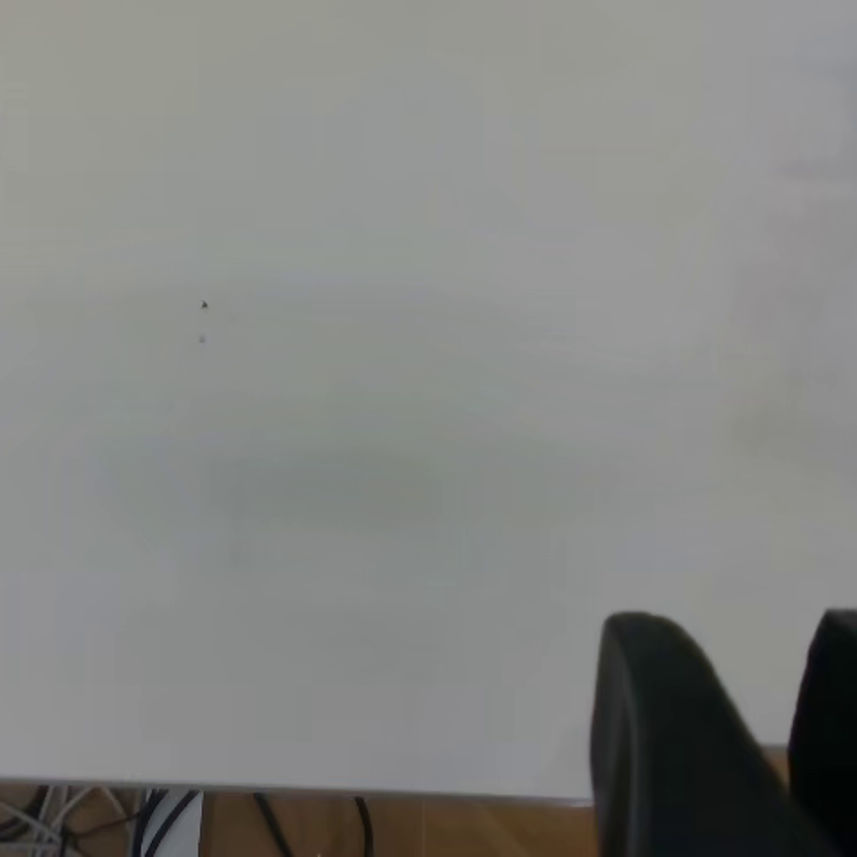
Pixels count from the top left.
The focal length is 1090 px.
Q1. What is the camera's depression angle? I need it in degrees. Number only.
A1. 63

